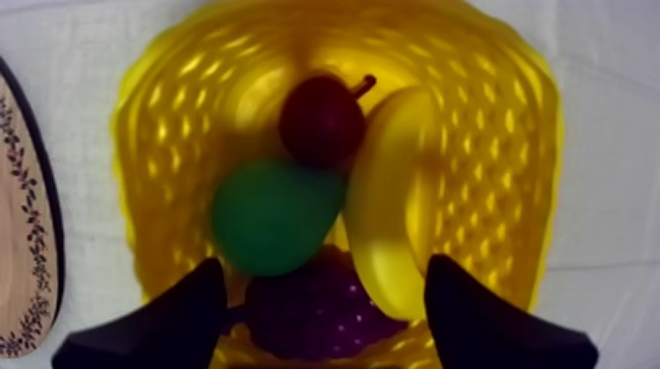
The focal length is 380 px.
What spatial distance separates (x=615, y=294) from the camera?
0.31 meters

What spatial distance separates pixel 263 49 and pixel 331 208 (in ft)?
0.29

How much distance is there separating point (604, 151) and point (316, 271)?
247mm

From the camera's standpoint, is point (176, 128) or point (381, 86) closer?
point (176, 128)

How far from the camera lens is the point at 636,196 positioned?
27.7 cm

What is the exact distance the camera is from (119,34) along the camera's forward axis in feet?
0.64

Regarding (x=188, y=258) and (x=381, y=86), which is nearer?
(x=188, y=258)

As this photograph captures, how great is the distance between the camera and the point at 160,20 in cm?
19.5

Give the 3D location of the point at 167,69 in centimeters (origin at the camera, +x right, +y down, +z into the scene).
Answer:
(-6.3, -4.3, 12.5)

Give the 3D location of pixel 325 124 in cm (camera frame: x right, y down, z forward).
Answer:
(-0.7, -3.0, 18.2)

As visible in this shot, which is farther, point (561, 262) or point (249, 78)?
point (561, 262)

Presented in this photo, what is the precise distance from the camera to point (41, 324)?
22.4 cm

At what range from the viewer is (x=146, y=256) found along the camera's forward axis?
0.13 metres

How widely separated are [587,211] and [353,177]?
21.1cm

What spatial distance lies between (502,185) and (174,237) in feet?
0.53

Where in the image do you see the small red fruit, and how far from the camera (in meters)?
(319,121), 0.182 meters

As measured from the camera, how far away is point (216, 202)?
18.5 cm

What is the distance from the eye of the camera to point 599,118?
250 mm

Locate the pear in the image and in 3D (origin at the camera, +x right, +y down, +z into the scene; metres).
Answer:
[269, 216], at (-0.033, 0.014, 0.179)
